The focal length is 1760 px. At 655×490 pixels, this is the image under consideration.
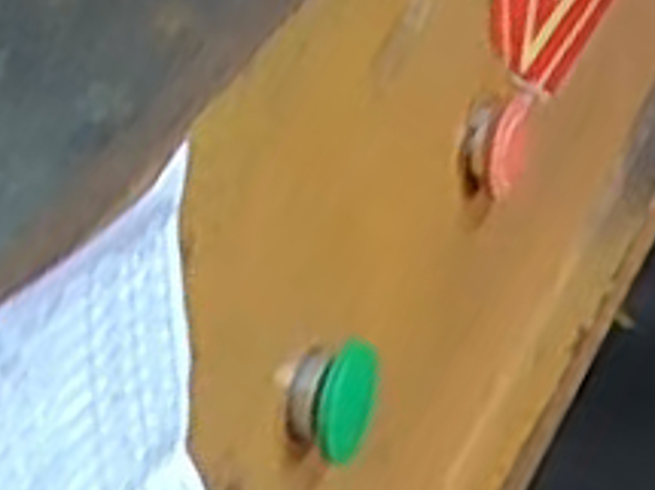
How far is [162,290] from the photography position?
432mm

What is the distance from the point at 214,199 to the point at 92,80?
0.069 m

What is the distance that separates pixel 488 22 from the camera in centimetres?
64.2

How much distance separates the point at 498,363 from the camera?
0.725 metres

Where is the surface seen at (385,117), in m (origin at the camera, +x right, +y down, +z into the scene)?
(0.019, -0.042, 0.579)

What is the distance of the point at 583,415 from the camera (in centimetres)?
82.1

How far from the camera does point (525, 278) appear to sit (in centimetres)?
74.6

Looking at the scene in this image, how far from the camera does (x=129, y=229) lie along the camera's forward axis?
0.411 m

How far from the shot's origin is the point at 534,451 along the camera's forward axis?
0.730 metres

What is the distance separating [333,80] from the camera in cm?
53.3

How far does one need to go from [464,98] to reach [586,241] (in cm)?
17.0

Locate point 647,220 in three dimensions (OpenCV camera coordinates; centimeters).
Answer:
(15.3, -1.2, 83.7)

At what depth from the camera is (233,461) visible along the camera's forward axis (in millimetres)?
517

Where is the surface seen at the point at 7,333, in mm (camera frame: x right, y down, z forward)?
(-69, 19, 385)
